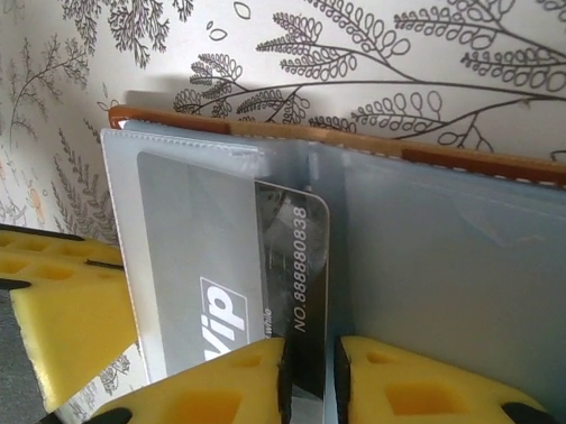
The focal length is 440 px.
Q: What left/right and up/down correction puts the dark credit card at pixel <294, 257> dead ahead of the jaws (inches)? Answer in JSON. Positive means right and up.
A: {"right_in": -0.2, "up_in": 1.0}
